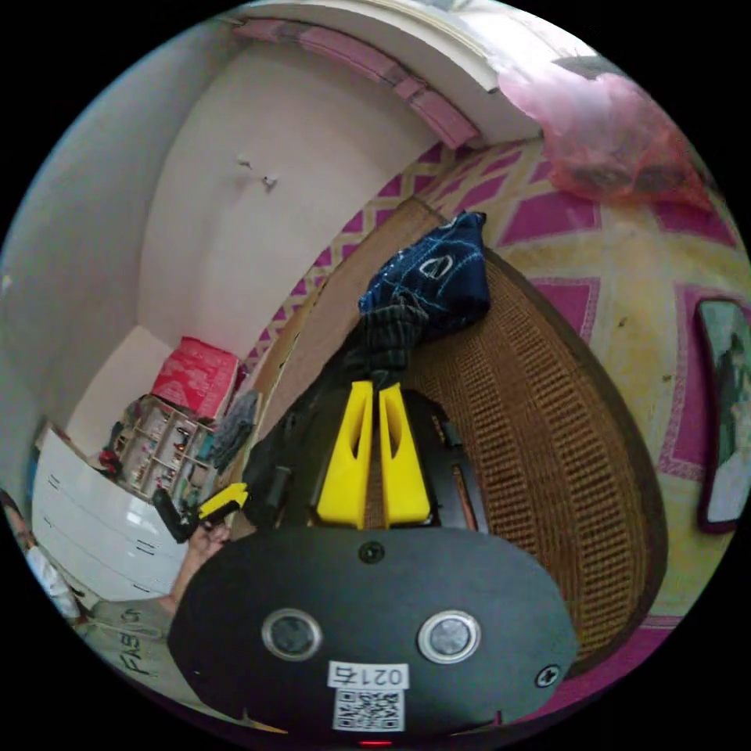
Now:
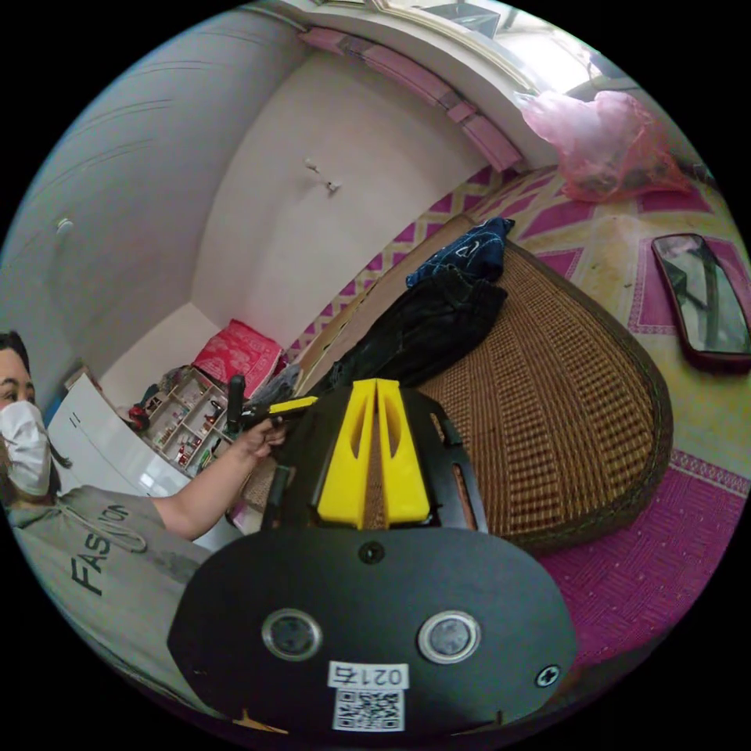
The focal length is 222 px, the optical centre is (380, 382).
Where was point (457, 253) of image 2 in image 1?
[422, 270]
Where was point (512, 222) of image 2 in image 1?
[483, 217]
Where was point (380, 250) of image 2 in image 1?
[328, 244]
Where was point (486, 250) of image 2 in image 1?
[466, 275]
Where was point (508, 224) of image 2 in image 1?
[480, 220]
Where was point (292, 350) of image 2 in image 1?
[250, 360]
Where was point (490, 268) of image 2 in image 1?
[474, 305]
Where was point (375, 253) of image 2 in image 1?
[323, 247]
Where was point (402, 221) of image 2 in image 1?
[349, 210]
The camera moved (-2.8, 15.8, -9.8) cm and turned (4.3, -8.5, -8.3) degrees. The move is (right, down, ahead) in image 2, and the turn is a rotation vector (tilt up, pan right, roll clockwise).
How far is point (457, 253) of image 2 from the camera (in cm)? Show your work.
Same point in image 1: (422, 270)
Lens distortion: too large to triangulate
Depth by eye: about 48.5 cm
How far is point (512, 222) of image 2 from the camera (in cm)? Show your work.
Same point in image 1: (483, 217)
Lens distortion: too large to triangulate
Depth by eye: about 51.6 cm
